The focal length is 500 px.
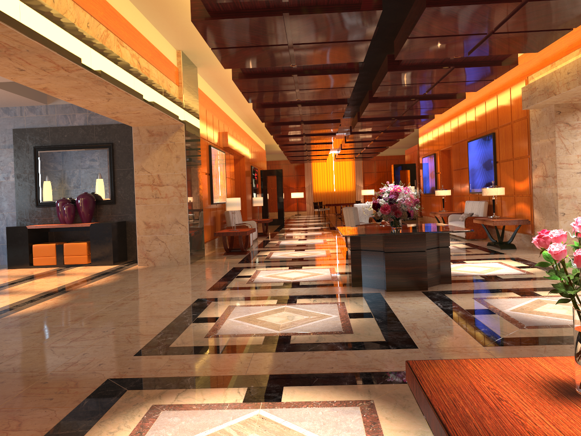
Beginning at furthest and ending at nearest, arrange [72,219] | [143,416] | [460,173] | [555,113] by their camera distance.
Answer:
[460,173]
[72,219]
[555,113]
[143,416]

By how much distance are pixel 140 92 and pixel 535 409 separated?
6820 millimetres

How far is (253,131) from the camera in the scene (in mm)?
22252

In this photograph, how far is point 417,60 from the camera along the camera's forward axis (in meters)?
8.20

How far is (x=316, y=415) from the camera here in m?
2.83

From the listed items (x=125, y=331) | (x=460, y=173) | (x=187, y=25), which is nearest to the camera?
(x=125, y=331)

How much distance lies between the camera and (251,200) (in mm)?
20330

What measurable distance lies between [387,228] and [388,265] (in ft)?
2.69

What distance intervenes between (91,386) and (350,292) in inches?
143

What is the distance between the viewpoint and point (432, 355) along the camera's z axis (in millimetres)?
3786

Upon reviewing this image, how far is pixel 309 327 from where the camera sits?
4752 mm

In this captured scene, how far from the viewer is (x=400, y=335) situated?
4.36 meters

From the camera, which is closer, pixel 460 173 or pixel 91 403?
pixel 91 403

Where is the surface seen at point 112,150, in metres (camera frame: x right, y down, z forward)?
(-3.87, -1.03, 10.89)

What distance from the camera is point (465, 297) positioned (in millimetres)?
5776

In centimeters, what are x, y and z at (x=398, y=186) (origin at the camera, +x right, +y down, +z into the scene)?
(147, -16, 685)

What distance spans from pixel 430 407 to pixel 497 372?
42 cm

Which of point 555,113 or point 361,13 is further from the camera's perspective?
point 555,113

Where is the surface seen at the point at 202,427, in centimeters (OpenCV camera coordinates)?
(-48, 125, 274)

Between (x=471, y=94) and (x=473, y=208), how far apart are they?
3208 millimetres

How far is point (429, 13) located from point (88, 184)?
319 inches

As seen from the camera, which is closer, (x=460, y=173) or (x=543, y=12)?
(x=543, y=12)

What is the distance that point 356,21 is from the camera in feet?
19.6
